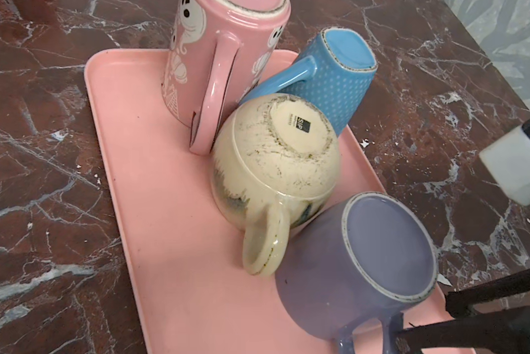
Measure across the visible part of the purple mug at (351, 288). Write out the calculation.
True size ≈ 11.3 cm
Edges: (306, 332), (421, 223)
Size in the image = sqrt((421 - 306)^2 + (332 - 223)^2) = 158 px
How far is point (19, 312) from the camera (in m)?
0.218
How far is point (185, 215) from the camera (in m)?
0.282
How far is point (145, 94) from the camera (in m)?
0.328
